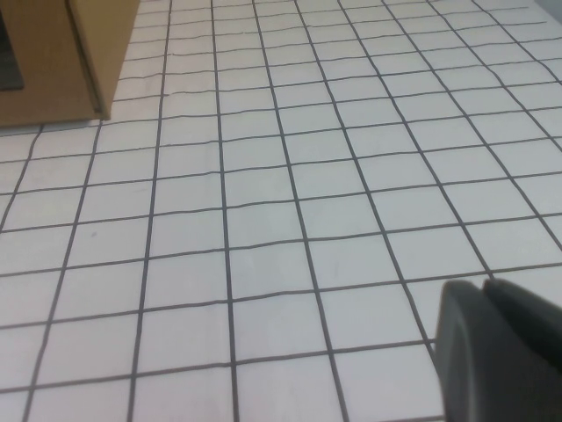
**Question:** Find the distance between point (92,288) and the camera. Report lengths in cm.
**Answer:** Somewhere near 29.6 centimetres.

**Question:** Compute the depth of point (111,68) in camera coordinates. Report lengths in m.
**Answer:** Estimated at 0.451 metres.

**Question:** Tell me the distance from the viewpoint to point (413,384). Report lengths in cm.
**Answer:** 24.2 centimetres or so.

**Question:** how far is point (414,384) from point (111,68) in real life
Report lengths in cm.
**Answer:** Just about 35.4 centimetres.

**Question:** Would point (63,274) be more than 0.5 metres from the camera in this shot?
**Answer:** No.

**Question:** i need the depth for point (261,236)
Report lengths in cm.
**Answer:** Around 32.1 centimetres.

